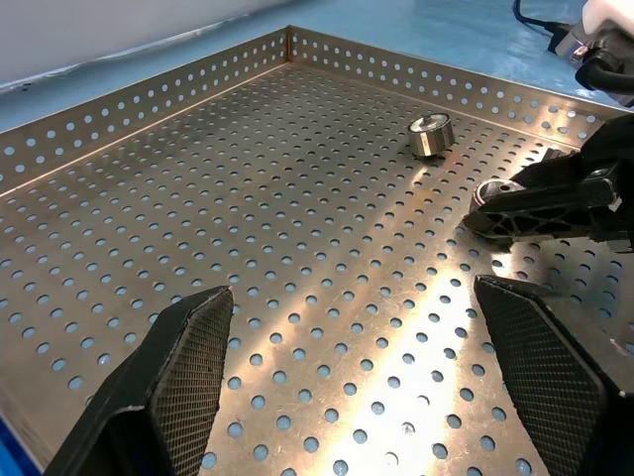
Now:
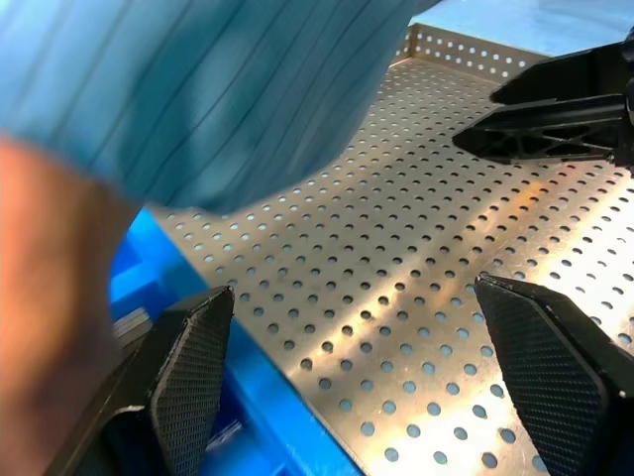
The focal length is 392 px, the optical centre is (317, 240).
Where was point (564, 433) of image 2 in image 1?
on the gripper
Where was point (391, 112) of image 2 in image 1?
[267, 123]
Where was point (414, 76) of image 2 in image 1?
[292, 82]
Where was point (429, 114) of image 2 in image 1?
[308, 123]
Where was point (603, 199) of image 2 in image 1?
hidden
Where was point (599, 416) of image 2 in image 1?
on the gripper
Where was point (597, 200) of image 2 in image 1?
hidden
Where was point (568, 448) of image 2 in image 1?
on the gripper
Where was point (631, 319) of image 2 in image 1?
hidden
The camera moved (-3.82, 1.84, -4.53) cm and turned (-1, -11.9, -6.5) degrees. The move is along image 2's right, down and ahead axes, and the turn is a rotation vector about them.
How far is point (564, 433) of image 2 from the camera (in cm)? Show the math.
In image 1: it moves with the camera, so can't triangulate
Depth ≈ 7.1 cm
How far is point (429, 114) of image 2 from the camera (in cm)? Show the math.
In image 1: (308, 123)
Lens distortion: small
Corrected for the turn = (308, 123) rotated by (1, 11.9, 6.5) degrees = (404, 117)
Parallax in x = 404 - 429 = -25 px
Pixels from centre = 404 - 317 = 87 px
Depth = (focal length · move right - pixels from centre · move ahead) / parallax = (392 · (-3.82) - 87 · (-4.53)) / (-25) = (-1497.44 - (-394.11)) / (-25) = -1103.33 / (-25) = 44.1 cm
